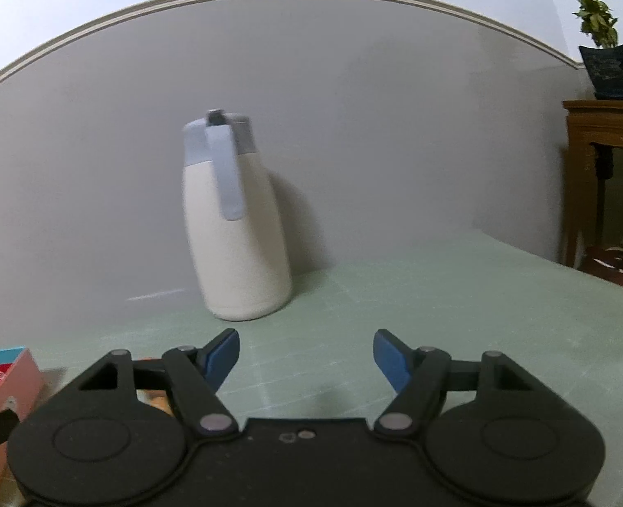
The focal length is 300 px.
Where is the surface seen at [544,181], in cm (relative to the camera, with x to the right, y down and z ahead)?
(67.3, -21.3, 66.5)

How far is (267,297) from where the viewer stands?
384 millimetres

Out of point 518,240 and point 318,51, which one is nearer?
point 318,51

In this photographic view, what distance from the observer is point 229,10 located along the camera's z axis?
1.261 ft

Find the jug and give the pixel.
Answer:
(237, 230)

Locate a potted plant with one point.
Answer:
[601, 45]

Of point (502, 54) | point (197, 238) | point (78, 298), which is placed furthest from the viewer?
point (502, 54)

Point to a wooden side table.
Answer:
(601, 156)

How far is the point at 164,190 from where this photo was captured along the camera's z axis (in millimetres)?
439

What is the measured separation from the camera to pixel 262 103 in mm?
446

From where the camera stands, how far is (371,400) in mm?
225

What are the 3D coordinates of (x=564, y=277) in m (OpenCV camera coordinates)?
(0.388, 0.032, 0.343)

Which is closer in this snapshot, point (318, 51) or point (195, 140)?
point (195, 140)

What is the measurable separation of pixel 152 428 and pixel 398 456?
0.161ft

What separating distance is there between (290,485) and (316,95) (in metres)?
0.525

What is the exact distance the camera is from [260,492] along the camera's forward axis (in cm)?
3.7

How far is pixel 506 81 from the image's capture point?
1.833 ft

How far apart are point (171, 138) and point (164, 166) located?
0.047 m

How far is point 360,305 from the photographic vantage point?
0.384 metres

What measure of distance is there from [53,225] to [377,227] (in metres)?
0.600
